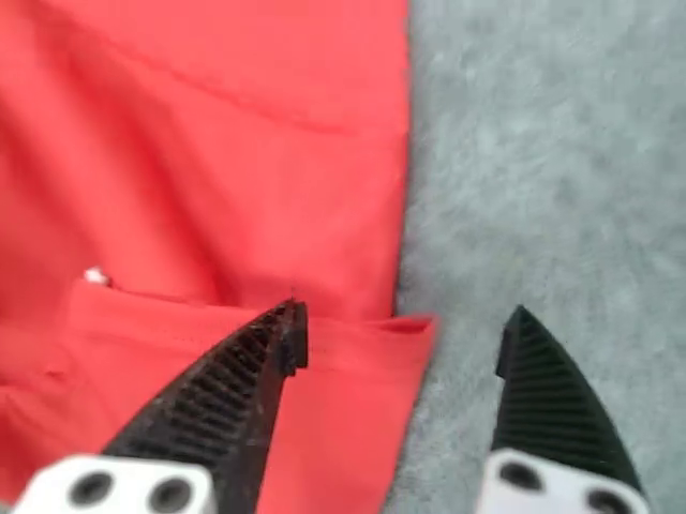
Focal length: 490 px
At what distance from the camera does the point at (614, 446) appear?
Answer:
0.082 m
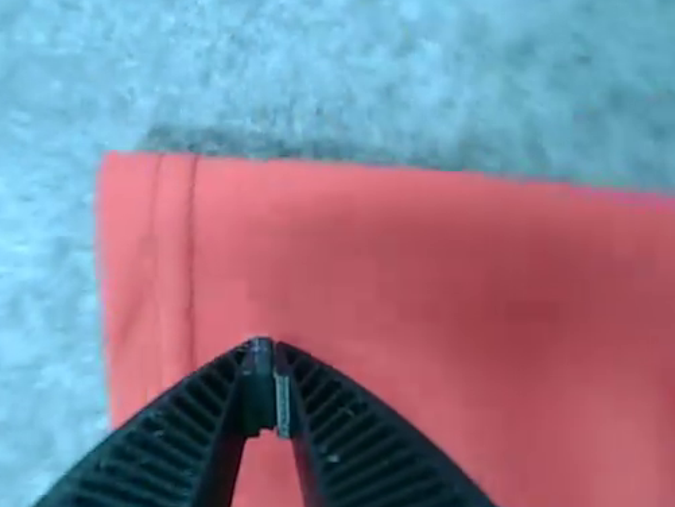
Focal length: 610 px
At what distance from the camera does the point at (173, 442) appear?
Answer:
0.096 m
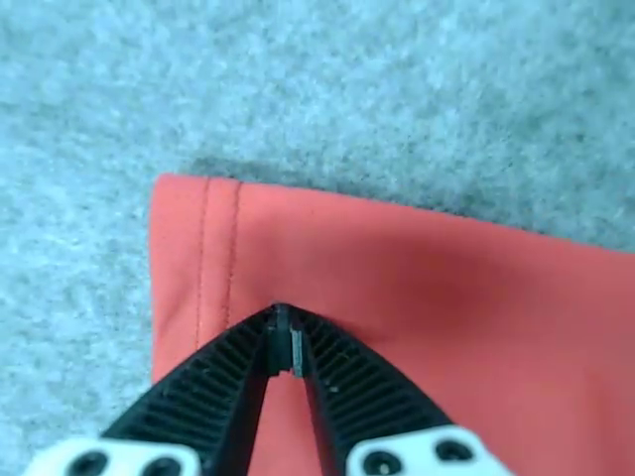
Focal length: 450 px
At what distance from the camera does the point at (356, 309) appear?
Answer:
0.127 m
